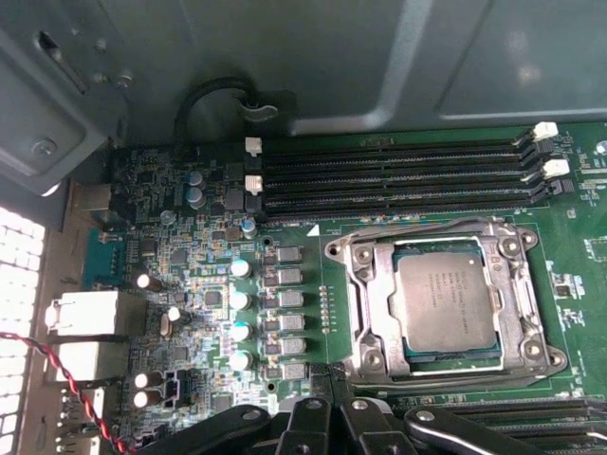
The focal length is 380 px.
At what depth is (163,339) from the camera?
172 millimetres

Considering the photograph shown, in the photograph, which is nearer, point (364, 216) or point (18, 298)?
point (18, 298)

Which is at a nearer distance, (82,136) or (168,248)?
(82,136)

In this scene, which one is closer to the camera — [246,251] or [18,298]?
[18,298]

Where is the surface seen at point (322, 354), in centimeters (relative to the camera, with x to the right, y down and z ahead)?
(0.9, 5.5, 16.8)

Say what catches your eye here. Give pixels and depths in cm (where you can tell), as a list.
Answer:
- thin silver metal cpu cover (375,304): 16.8 cm
- green circuit board (293,228): 18.6 cm
- thin wire lever (428,230)

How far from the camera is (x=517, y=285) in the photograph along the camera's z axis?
170mm

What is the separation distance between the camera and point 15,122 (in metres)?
0.113

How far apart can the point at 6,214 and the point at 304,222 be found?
11.9 cm

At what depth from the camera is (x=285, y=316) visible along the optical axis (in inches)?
6.54

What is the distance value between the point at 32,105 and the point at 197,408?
131 mm

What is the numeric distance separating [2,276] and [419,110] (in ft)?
0.616

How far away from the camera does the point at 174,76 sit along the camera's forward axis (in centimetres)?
15.5

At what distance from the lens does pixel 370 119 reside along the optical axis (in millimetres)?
196

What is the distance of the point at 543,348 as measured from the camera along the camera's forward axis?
0.161 m

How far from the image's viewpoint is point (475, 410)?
0.155 m

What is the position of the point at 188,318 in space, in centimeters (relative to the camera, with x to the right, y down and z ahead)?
(-5.3, 3.9, 17.1)

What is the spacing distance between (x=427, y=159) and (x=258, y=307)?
11.3 centimetres
